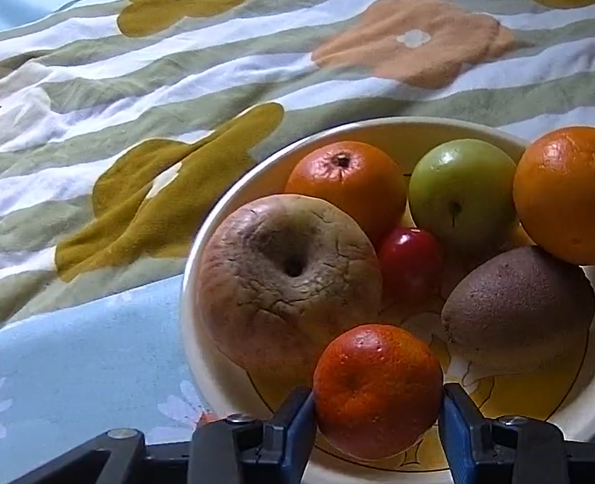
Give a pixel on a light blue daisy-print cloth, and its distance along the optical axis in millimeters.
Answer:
(22,427), 241 millimeters

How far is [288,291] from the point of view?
189mm

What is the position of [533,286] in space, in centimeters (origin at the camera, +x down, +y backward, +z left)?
(1.7, -19.8, -9.2)

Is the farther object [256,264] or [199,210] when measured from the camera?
[199,210]

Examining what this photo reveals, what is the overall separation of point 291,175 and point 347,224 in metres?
0.063

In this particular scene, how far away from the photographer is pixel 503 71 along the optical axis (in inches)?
26.13

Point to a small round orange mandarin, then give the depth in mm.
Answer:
[378,391], 132 mm

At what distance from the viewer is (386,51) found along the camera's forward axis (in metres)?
0.729

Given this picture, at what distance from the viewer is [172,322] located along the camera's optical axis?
0.267 meters

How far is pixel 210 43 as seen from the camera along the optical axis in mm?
823

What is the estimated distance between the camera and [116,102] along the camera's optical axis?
0.778 meters

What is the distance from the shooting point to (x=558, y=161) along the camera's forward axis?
190mm

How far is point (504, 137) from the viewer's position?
0.265m

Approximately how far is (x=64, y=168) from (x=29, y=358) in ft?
1.606

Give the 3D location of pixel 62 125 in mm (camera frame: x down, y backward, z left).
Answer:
(-179, -765, 362)

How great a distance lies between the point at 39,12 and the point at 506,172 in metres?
1.477

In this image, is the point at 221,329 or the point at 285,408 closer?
the point at 285,408

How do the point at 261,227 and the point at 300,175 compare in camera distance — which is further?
the point at 300,175

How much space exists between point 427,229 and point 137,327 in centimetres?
15.2
